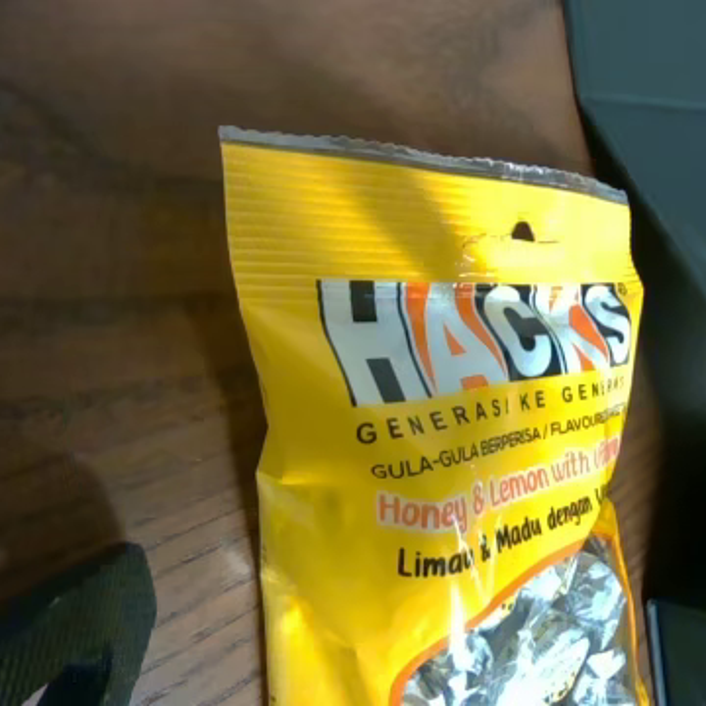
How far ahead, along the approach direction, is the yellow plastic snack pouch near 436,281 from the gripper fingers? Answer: About 4 centimetres, forward only.
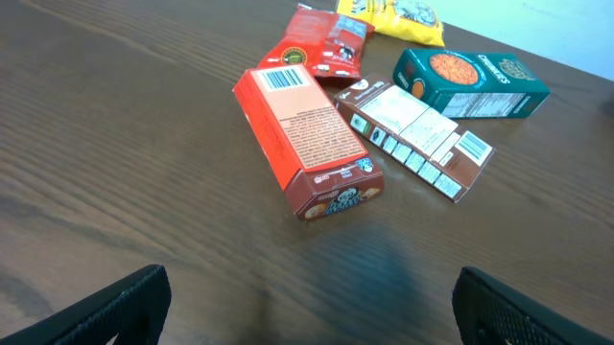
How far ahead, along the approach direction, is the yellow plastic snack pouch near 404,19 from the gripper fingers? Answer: About 41 centimetres, forward only.
